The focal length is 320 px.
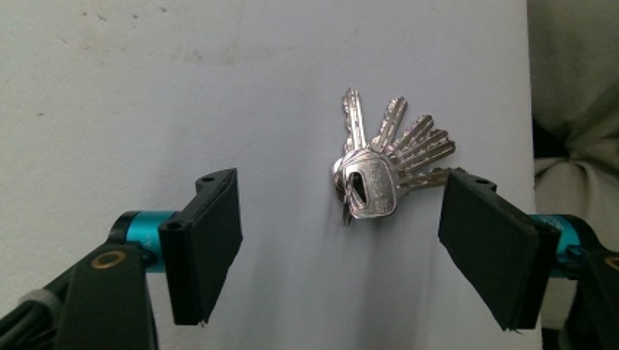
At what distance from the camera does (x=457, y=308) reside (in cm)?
12.8

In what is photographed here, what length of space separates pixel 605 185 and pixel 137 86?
1.287ft

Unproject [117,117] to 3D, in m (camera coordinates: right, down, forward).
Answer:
(-0.089, -0.027, 0.146)

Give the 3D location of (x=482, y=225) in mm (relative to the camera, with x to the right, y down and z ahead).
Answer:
(44, 13, 81)

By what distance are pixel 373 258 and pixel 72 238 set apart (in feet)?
0.42

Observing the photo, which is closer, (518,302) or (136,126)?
(518,302)

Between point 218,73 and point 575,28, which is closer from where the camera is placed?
point 218,73

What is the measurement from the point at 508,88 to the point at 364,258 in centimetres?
10.6

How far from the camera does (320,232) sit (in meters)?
0.14

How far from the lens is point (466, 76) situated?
0.15 m

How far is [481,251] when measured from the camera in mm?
81

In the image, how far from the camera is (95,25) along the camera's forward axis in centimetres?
15.7

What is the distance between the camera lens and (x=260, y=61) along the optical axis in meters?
0.15

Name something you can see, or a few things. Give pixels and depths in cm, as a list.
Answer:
- white foam board (181, 88): 14.9 cm

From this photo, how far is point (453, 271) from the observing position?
13.2 cm

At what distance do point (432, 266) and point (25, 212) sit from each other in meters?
0.18

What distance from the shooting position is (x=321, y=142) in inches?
5.64

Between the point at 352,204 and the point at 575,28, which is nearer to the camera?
the point at 352,204
